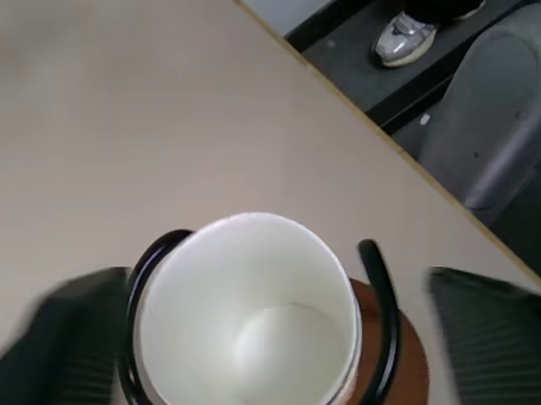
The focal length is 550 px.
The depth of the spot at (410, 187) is 30.2 cm.
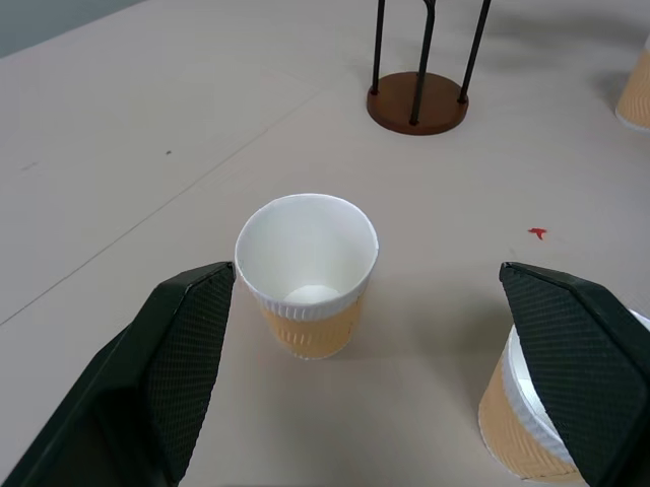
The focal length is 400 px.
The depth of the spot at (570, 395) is 7.5 cm.
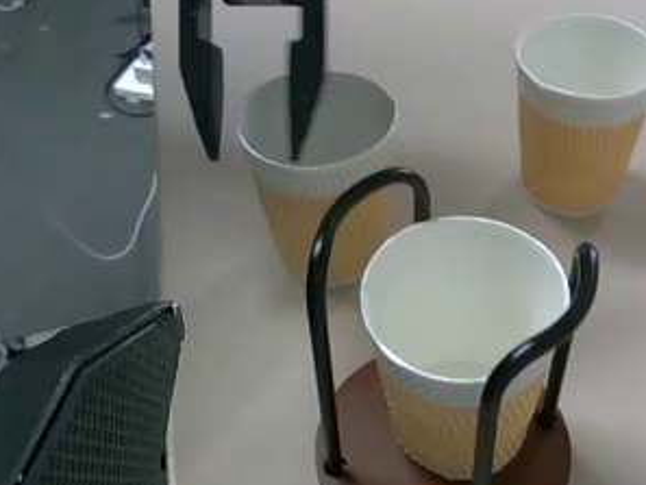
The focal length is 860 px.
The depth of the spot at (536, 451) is 34.4 cm.
